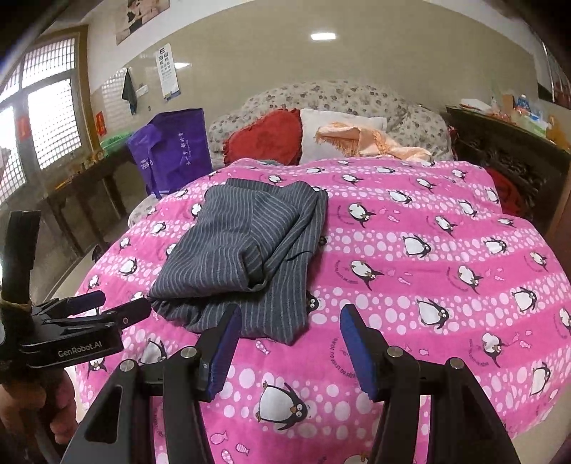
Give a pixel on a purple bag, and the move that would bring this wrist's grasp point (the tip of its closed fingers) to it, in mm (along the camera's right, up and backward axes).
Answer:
(171, 150), offset (-448, 432, -569)

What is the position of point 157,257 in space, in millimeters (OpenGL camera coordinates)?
(-279, -9, -414)

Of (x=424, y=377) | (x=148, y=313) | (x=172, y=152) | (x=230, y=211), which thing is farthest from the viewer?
(x=172, y=152)

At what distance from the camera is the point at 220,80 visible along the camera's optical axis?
1.072m

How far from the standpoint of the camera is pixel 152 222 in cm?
51.8

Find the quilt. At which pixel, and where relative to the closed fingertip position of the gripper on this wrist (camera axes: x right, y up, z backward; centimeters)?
[445, 257], offset (27.9, 2.9, -18.8)

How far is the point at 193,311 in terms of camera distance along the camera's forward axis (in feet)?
0.915

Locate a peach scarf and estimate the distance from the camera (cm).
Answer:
(375,142), 74.3 cm

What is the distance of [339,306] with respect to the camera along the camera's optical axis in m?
0.284

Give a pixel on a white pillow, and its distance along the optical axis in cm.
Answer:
(310, 134), 87.6 cm

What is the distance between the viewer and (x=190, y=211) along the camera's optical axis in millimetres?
522

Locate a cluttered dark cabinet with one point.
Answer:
(510, 150)

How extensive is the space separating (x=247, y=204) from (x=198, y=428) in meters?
0.393

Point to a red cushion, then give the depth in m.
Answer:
[264,139], 0.929 m

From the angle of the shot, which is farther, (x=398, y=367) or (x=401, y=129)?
(x=401, y=129)

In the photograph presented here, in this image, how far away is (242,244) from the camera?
26.0cm

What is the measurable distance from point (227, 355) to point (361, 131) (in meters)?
0.847

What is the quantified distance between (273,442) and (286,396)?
55mm

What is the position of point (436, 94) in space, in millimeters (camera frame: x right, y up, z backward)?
(890, 946, -822)

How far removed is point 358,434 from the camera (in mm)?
155

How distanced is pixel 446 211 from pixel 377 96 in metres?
0.815

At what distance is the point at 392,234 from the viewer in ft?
1.214

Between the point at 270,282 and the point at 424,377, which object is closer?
the point at 424,377
